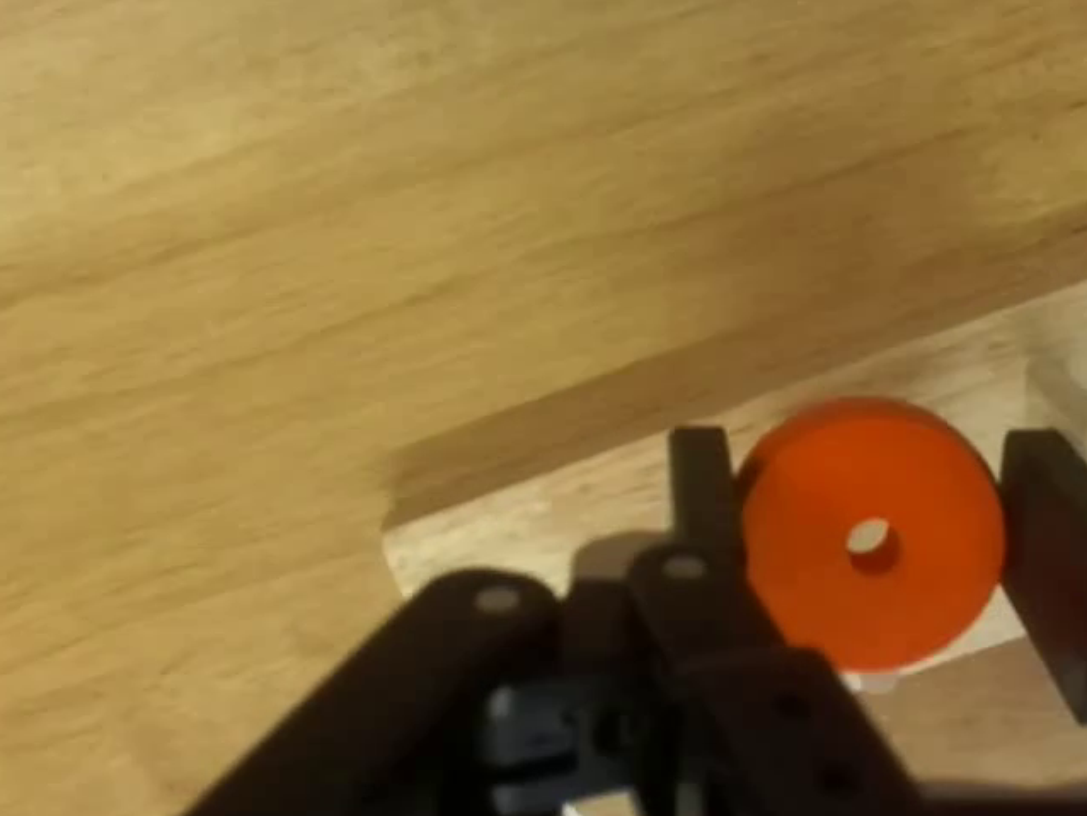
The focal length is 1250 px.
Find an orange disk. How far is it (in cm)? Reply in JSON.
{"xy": [803, 585], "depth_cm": 16.2}
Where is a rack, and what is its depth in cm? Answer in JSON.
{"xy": [547, 496], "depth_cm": 19.8}
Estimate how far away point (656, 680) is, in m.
0.11
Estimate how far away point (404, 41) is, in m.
0.19
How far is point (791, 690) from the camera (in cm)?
9.8
